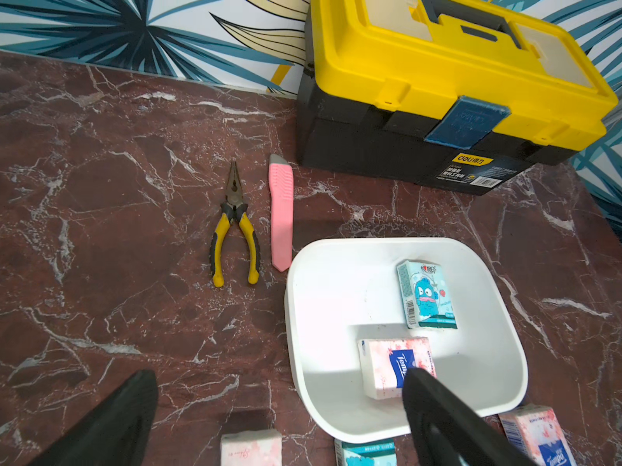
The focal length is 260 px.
Q: what sideways move puts the gripper in line with the pink pack? I need it in centimetres.
A: 11.2 to the right
Q: How far must I push the gripper forward so the fingertips line up with the pink pack? I need it in centimetres.
A: 12.0
